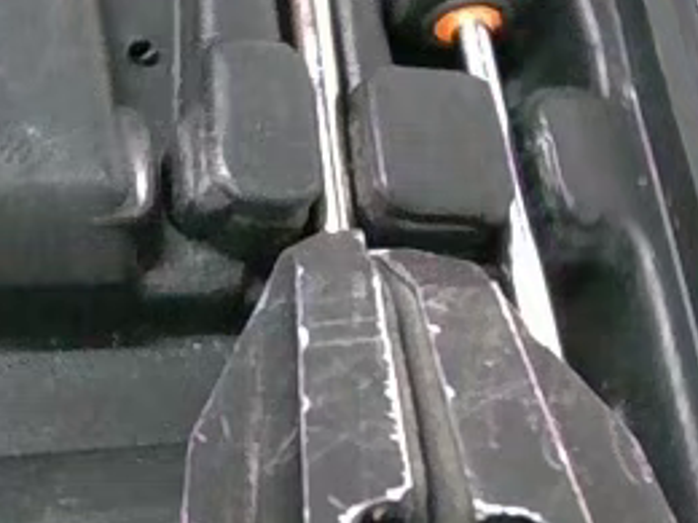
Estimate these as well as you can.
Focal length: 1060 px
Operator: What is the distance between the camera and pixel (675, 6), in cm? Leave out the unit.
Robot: 13.8
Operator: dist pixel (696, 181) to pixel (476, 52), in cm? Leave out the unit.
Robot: 3.1
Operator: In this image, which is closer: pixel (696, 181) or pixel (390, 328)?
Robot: pixel (390, 328)
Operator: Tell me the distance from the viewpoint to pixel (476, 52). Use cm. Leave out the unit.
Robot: 13.5
